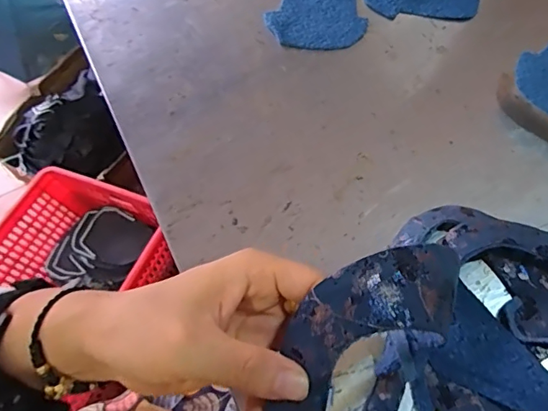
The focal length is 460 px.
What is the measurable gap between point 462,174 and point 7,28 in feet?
5.560

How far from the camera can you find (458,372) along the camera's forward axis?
36.8cm

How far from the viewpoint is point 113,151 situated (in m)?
1.352

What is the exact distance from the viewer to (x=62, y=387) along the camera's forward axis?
0.282 meters

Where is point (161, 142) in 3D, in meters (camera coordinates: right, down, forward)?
(-0.116, -0.072, 0.527)

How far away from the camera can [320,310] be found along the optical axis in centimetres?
22.0

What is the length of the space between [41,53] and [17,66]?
0.356 feet

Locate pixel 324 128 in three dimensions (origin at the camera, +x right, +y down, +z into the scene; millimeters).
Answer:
(59, -88, 504)

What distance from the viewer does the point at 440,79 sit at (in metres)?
0.508

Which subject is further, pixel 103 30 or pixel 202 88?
pixel 103 30

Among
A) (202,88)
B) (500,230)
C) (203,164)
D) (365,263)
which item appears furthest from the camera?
(202,88)

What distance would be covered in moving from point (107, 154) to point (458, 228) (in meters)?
1.136

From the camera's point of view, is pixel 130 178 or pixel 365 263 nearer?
pixel 365 263

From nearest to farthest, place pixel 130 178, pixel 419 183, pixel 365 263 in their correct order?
pixel 365 263, pixel 419 183, pixel 130 178

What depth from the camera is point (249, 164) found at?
0.491m

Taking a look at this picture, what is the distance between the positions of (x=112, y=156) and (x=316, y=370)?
1.244m

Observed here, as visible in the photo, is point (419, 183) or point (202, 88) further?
point (202, 88)

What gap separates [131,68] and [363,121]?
0.955ft

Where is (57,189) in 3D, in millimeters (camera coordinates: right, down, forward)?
(-518, -56, 1290)

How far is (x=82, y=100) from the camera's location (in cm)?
137.4

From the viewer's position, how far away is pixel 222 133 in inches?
20.33

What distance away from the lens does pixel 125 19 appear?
0.621 metres

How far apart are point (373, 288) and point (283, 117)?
333 millimetres
